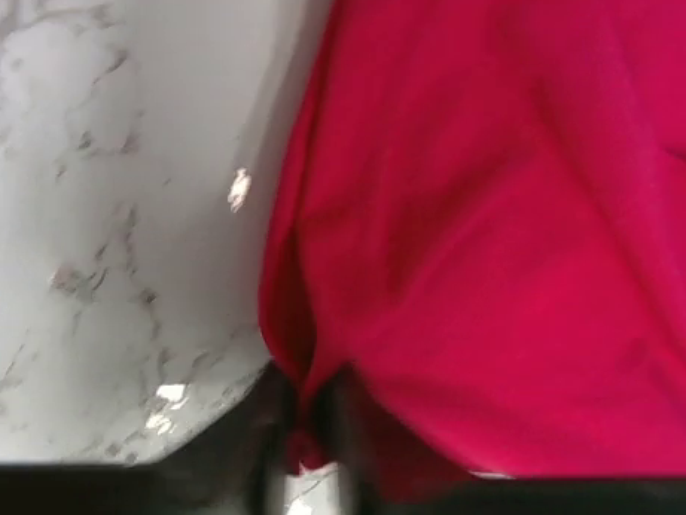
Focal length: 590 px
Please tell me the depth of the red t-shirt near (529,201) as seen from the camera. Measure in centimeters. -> About 15.8 cm.
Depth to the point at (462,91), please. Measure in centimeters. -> Roughly 14.2 cm.
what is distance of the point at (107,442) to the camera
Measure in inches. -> Roughly 5.4 in.
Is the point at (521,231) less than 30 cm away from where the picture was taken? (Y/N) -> Y
